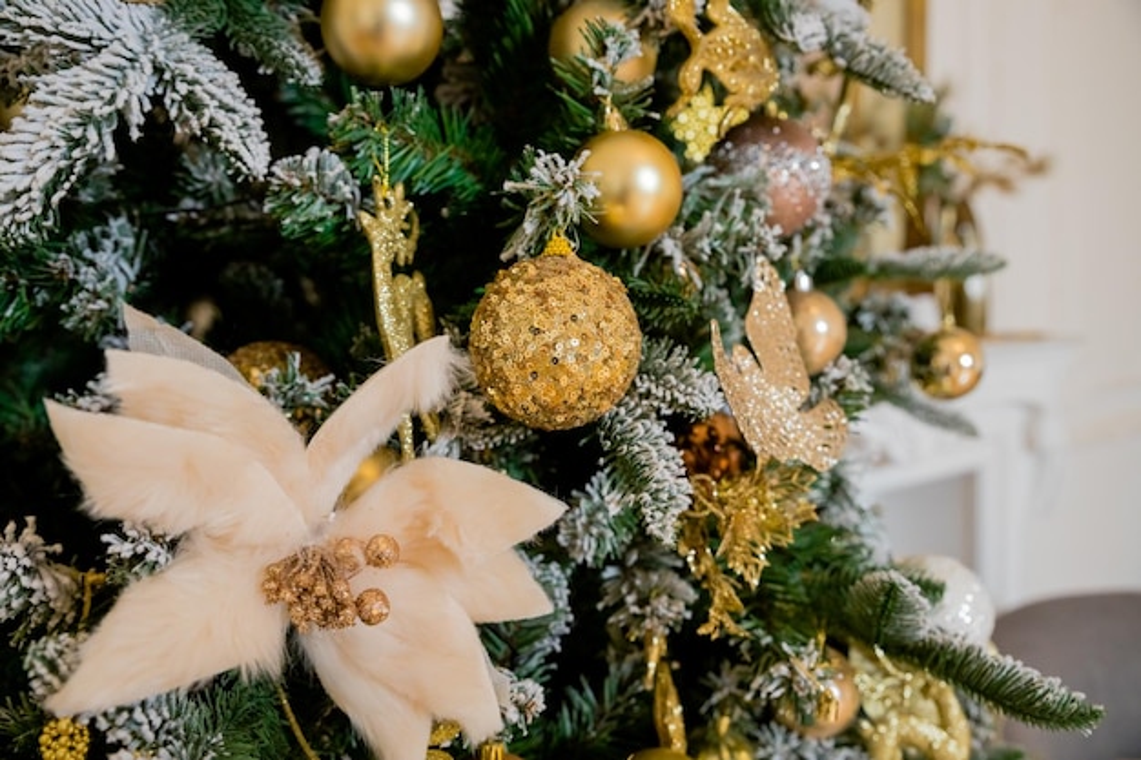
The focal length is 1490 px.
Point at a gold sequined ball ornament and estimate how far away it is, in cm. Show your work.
Pixel: (555, 339)
Opposite edges: (549, 429), (560, 237)
Size in the image = √((560 - 549)² + (429 - 237)²) = 192 px
True size ≈ 8.6 cm
Depth = focal length · true size / size in the image = 1490 · 8.6 / 192 = 66.7 cm
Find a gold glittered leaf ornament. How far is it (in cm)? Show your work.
Pixel: (777, 383)
Opposite edges: (757, 261), (815, 469)
Size in the image = √((815 - 757)² + (469 - 261)²) = 216 px
True size ≈ 11.1 cm
Depth = focal length · true size / size in the image = 1490 · 11.1 / 216 = 76.6 cm
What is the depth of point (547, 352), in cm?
65.7
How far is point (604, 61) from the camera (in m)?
0.723
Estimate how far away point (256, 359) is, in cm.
76.5
